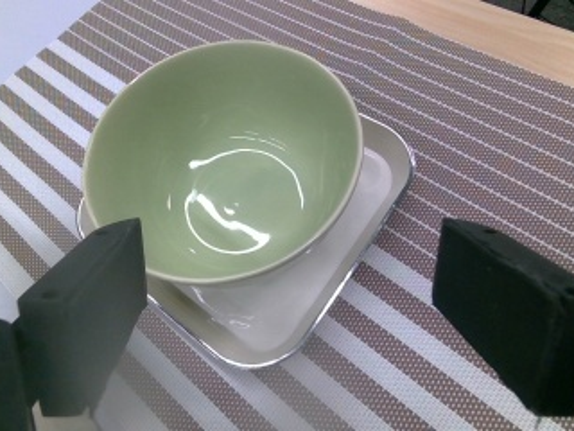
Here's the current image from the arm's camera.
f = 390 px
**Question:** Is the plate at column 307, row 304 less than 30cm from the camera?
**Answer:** Yep.

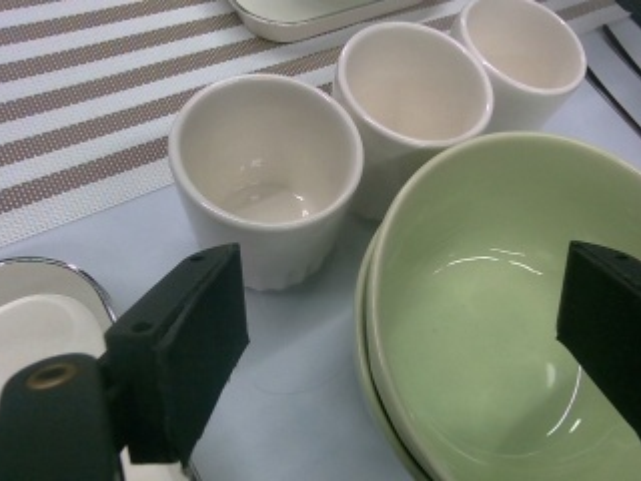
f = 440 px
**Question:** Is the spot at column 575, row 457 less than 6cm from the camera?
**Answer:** Nope.

